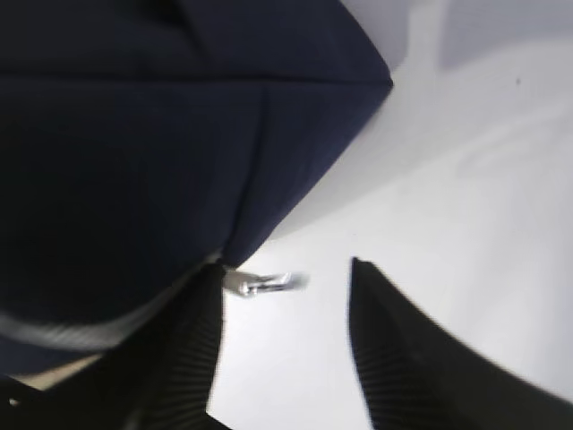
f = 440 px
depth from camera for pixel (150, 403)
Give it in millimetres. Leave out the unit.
61
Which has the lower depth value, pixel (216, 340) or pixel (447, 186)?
pixel (216, 340)
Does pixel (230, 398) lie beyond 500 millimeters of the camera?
no
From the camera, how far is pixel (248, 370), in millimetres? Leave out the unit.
282
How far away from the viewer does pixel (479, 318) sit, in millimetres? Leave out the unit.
212
